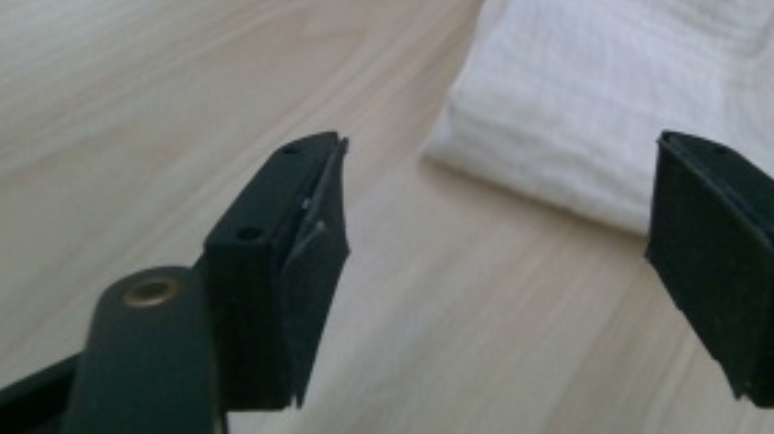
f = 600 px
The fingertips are 7.2 centimeters off the table.
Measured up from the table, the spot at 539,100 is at 2.6 centimeters.
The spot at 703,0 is 2.4 centimeters above the table.
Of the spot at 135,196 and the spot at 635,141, the spot at 635,141 is higher.
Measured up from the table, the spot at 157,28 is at 0.0 centimeters.
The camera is 16.3 centimeters above the table.
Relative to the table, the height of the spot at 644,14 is 1.5 centimeters.
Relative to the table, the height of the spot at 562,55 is 2.5 centimeters.
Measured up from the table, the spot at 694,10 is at 2.0 centimeters.
